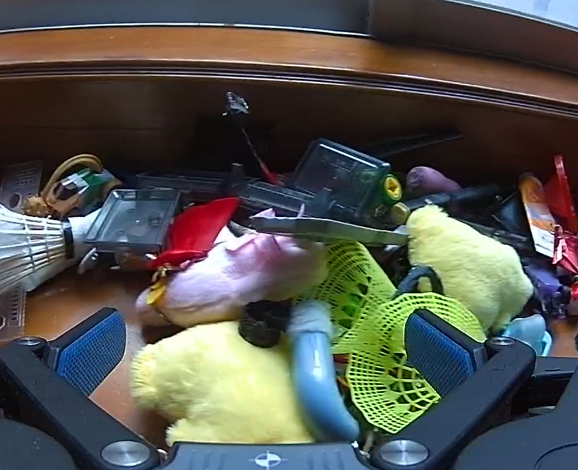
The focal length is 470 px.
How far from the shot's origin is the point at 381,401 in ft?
0.632

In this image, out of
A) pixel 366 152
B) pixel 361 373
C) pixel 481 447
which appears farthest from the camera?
pixel 366 152

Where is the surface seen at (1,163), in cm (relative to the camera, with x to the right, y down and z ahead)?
(-25.4, -5.9, 36.0)

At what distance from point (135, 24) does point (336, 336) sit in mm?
338

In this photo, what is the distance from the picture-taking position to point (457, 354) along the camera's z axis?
0.112 metres

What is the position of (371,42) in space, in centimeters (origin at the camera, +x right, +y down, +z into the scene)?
(7.6, -17.2, 39.8)

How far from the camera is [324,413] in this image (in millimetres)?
185

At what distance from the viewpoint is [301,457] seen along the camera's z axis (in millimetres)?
65

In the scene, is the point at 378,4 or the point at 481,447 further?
the point at 378,4

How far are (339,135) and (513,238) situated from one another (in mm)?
155

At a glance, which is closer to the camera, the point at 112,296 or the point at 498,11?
the point at 112,296

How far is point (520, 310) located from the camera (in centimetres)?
28.4

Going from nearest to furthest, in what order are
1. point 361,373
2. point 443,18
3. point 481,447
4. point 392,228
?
point 481,447 < point 361,373 < point 392,228 < point 443,18

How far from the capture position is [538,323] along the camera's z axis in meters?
0.252

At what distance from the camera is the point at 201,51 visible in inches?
13.57

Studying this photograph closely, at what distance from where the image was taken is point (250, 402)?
0.618 ft

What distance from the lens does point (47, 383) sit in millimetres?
76

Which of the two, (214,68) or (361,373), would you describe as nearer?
(361,373)

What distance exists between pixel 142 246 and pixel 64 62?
177 mm

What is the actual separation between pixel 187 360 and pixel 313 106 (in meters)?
0.216

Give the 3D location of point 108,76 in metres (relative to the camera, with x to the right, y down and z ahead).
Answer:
(-0.134, -0.117, 0.321)

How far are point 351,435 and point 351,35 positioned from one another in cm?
34.6

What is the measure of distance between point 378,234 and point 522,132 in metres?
0.204
